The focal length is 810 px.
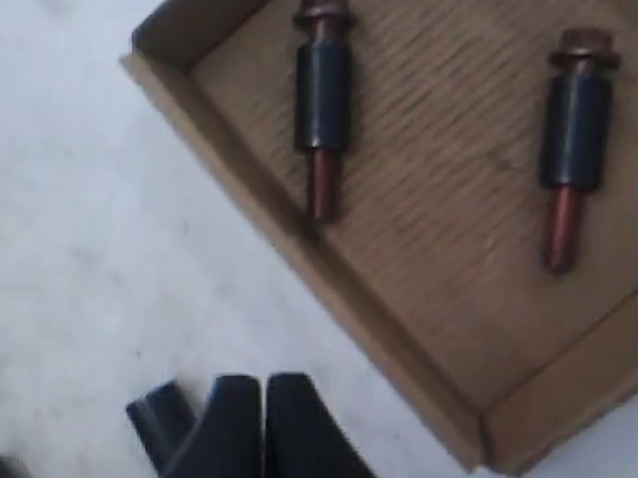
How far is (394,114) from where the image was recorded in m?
0.263

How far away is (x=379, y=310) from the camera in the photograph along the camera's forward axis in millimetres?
252

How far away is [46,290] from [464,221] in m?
0.138

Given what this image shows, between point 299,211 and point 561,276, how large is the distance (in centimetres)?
8.3

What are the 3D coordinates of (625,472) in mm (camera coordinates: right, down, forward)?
(91, 69, 253)

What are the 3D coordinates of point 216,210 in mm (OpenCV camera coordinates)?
(-34, -9, 264)

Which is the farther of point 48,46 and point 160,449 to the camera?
point 48,46

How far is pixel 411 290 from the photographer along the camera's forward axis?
25.8 cm

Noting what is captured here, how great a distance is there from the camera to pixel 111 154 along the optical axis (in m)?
0.266

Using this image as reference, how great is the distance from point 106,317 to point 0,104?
0.082 meters

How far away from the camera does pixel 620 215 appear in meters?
0.258

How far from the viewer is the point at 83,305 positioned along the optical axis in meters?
0.262

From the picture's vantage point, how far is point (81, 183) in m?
0.266

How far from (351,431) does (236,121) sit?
0.348 ft

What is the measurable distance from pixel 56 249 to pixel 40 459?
0.221ft

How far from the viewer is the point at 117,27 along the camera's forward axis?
0.887 feet

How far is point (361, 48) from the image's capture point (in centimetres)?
26.6

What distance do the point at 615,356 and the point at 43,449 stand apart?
0.176 meters

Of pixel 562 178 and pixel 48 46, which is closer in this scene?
pixel 562 178

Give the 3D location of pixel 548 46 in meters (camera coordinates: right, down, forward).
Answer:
(0.073, -0.062, 0.264)
